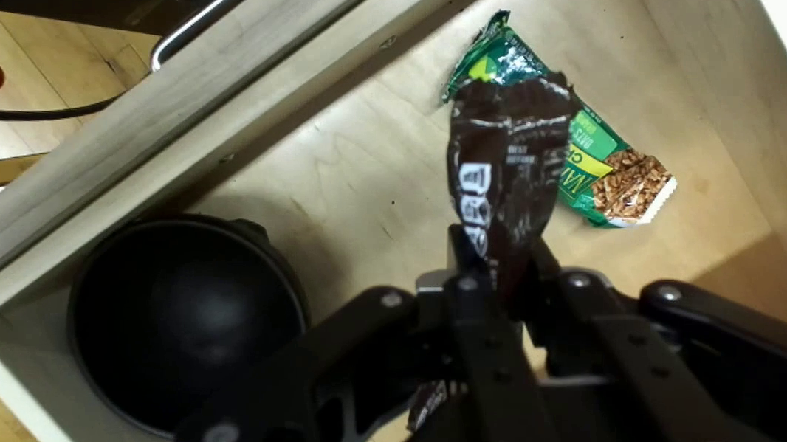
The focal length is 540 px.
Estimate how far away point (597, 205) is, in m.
0.28
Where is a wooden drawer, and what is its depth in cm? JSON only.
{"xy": [671, 22], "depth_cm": 26.6}
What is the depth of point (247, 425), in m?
0.09
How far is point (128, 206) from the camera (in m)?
0.22
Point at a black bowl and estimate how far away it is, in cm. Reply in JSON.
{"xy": [188, 299], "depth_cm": 31.4}
